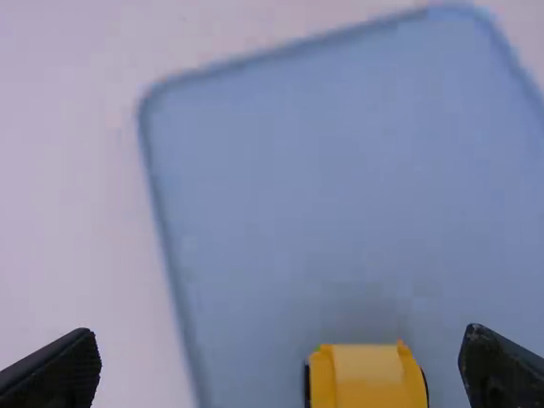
**Question:** In this image, is pixel [143, 217] over 20 inches away from the camera?
A) Yes B) No
**Answer:** B

**Question:** Pixel [354, 156] — depth?
A) 5.5 inches B) 1.7 inches C) 10.1 inches D) 3.1 inches
**Answer:** C

**Question:** is pixel [376, 176] closer than 20 inches to the camera
A) No B) Yes
**Answer:** B

**Question:** Checking: how far is pixel [400, 252] from my camera right now?
A) 31.9 inches B) 4.9 inches C) 17.0 inches D) 9.1 inches
**Answer:** D

**Question:** the depth at pixel [440, 157]?
A) 9.9 inches B) 5.6 inches
**Answer:** A

**Question:** i need the depth for pixel [480, 55]
A) 5.4 inches B) 10.8 inches
**Answer:** B

**Question:** How far does pixel [376, 176] sit from pixel [480, 55]?
A) 10.5 inches B) 5.0 inches C) 15.3 inches D) 7.3 inches
**Answer:** B

